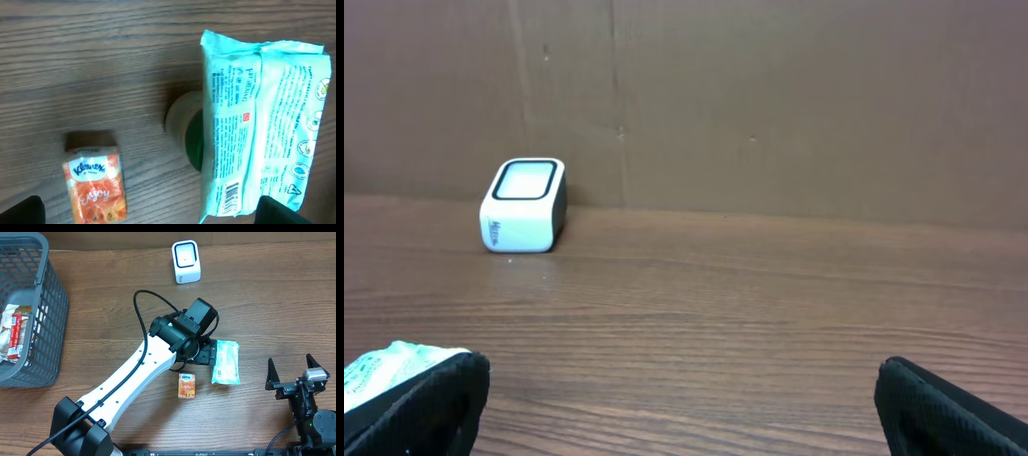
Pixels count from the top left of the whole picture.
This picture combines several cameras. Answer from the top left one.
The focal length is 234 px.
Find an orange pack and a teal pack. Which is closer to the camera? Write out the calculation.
Orange pack: pixel (95, 189), depth ~ 22.0 cm
Teal pack: pixel (260, 130), depth ~ 13.8 cm
Depths: 13.8 < 22.0
Closer to the camera: teal pack
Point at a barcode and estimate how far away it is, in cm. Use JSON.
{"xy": [230, 199], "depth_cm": 14.8}
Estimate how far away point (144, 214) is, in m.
0.27
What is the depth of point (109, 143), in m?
0.24
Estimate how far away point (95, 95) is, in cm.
22.1
